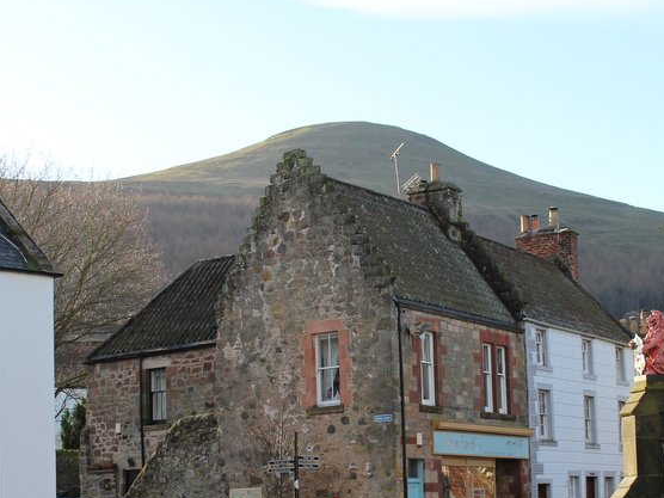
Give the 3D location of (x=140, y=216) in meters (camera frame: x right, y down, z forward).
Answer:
(-8.45, -1.42, 63.08)

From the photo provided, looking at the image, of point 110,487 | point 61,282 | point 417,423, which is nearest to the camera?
point 417,423

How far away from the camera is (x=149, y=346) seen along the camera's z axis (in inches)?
1627

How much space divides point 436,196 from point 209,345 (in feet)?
28.8

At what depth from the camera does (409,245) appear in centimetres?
3863

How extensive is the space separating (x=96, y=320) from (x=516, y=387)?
63.3 ft

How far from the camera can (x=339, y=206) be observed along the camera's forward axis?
3631 centimetres

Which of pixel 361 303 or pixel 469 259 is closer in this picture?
pixel 361 303

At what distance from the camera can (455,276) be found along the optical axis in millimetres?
39734

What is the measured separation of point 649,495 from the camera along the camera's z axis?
1714 cm

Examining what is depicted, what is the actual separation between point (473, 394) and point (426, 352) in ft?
8.42

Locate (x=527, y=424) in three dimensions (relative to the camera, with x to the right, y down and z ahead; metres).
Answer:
(5.62, 5.06, 40.40)

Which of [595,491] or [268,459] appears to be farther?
[595,491]

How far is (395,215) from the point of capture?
39.9 m

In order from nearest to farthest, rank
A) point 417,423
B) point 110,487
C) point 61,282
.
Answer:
point 417,423 < point 110,487 < point 61,282

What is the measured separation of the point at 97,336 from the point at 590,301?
1122 inches

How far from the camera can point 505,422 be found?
39510 millimetres

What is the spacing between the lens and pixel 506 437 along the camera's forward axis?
39072 millimetres

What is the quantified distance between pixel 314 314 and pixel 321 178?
3.55 metres

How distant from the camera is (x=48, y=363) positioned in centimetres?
3009

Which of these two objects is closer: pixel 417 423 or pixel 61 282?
pixel 417 423

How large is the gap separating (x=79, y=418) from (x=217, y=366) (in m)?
21.1

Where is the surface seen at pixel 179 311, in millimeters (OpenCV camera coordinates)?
(-4519, 1849, 42385)
